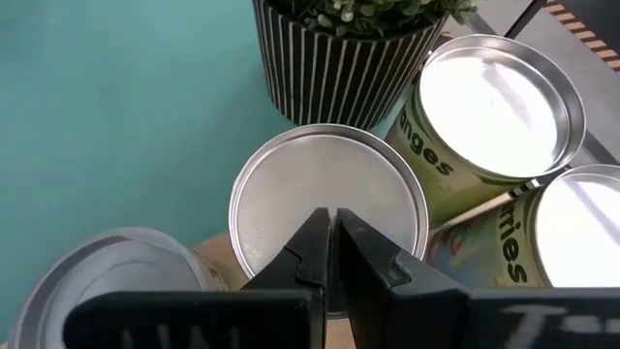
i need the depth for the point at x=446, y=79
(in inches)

~4.8 in.

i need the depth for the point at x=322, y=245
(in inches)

~3.0 in.

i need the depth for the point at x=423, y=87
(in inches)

~4.7 in.

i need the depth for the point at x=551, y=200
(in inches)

~4.3 in.

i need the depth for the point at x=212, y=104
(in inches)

~10.5 in.

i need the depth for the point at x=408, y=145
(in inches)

~5.3 in.

